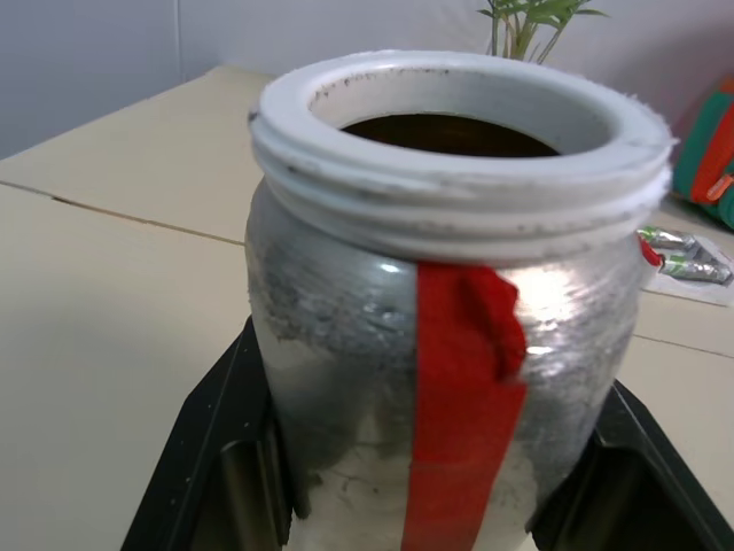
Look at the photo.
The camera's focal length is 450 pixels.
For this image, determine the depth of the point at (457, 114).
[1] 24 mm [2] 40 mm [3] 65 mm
[3] 65 mm
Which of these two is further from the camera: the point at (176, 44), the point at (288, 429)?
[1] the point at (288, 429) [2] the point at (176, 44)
[2] the point at (176, 44)
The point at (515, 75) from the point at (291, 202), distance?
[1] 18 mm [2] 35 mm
[2] 35 mm
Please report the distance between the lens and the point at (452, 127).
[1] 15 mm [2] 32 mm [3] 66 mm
[3] 66 mm
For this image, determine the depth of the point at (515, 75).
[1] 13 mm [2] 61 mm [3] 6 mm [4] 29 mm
[2] 61 mm
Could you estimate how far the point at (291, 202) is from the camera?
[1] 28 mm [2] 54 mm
[2] 54 mm
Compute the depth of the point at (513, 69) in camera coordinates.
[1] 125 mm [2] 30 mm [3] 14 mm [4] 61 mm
[4] 61 mm
